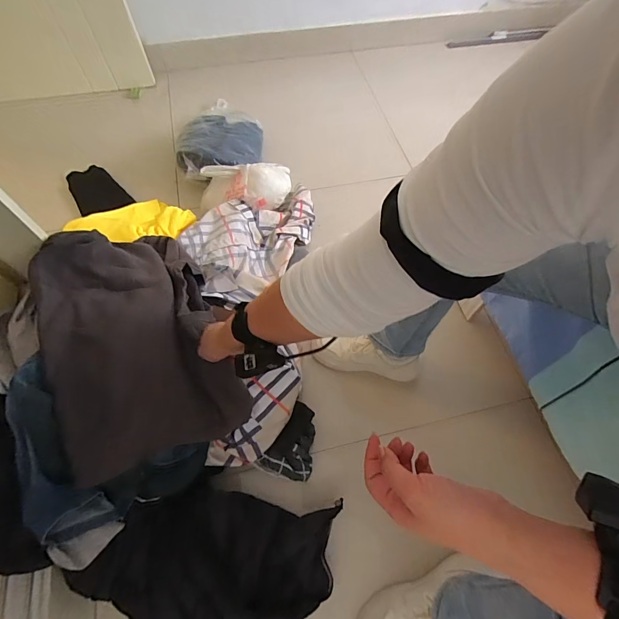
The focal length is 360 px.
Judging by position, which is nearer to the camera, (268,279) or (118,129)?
(268,279)

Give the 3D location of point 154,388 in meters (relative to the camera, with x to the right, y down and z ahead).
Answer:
(-0.278, 0.141, 0.664)

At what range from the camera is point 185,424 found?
2.191ft

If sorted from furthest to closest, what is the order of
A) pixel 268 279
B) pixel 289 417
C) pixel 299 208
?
pixel 299 208, pixel 268 279, pixel 289 417

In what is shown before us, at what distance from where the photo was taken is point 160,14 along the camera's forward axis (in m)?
1.30

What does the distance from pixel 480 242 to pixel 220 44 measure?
1.69 metres

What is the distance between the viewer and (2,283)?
80.9 cm

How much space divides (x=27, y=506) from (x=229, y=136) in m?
1.09

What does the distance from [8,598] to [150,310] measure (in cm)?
53.9

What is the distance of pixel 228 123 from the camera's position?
1.24m

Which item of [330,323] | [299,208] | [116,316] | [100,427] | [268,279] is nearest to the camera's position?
[330,323]

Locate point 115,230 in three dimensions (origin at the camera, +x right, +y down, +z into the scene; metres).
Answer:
(-0.519, -0.214, 0.986)

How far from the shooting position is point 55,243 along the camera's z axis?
78.9cm

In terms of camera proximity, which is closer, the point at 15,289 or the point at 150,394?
the point at 150,394

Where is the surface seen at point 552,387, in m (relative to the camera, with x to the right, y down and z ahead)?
(0.466, 0.149, 0.684)

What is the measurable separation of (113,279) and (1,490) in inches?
15.94

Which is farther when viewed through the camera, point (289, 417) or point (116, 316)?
point (289, 417)

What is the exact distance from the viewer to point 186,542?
0.66 meters

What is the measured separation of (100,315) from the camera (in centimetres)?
69.6

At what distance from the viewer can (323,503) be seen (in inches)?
31.26

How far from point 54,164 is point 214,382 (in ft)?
4.40

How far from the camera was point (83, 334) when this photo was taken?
0.66 meters

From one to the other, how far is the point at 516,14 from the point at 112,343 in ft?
6.94
